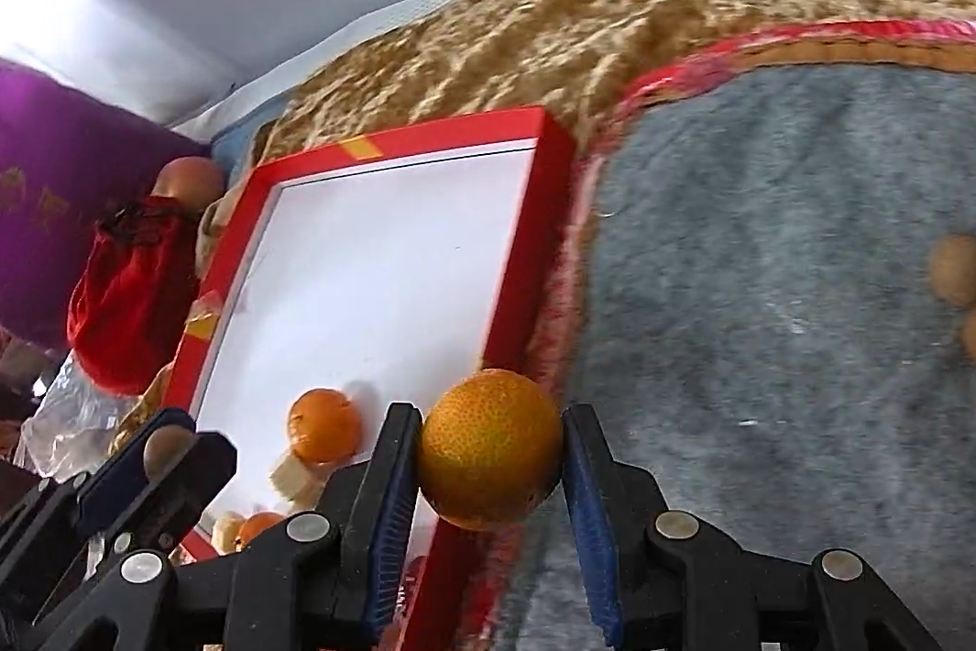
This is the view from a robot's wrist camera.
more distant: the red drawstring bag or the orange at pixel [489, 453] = red drawstring bag
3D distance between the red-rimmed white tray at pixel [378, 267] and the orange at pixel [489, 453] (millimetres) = 212
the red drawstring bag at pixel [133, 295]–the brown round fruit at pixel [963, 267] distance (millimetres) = 485
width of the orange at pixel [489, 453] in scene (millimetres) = 27
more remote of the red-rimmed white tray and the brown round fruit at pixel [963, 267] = red-rimmed white tray
